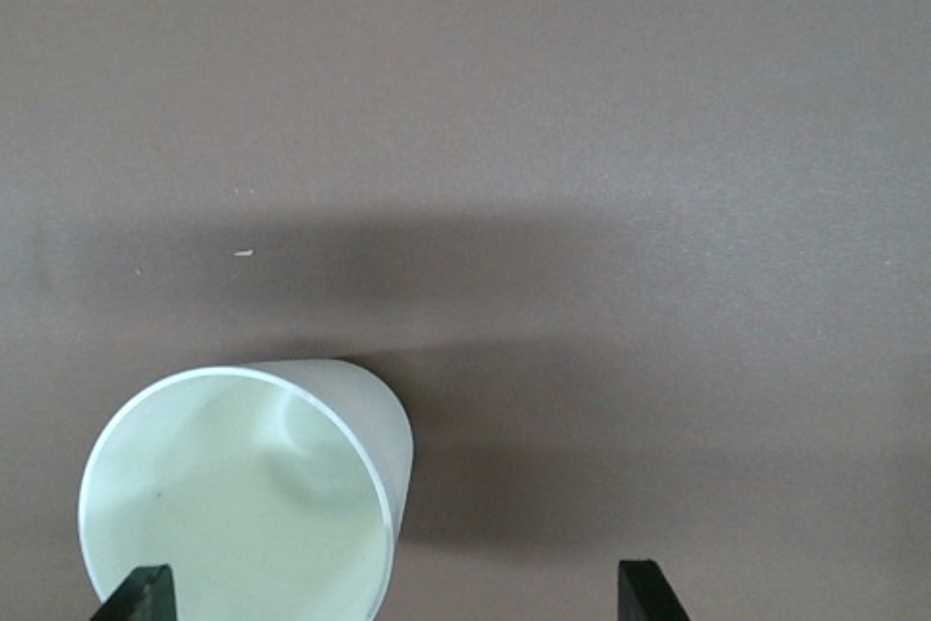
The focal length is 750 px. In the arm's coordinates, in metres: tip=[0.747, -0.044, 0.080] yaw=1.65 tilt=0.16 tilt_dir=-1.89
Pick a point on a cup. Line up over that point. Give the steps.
Cup: at (258, 476)
Spot straight below the gripper: (449, 468)
Error right in the image ≈ -0.062 m
Error up in the image ≈ -0.002 m
Image right, in the arm's axes = (cos(yaw), sin(yaw)) = (cos(1.65), sin(1.65)) = (-0.079, 0.997)
Image up, in the arm's axes = (-sin(yaw), cos(yaw)) = (-0.997, -0.079)
Move = error right × image right + error up × image up = -0.062 × (-0.079, 0.997) + (-0.002) × (-0.997, -0.079) = (0.007, -0.062) m
Target = tip + move = (0.747, -0.044) + (0.007, -0.062) = (0.754, -0.106) m
Length of the move = √(0.007² + (-0.062)²) = 0.062 m
Lined up to begin with (within 0.02 m)? 0.062 ≥ 0.02, so no
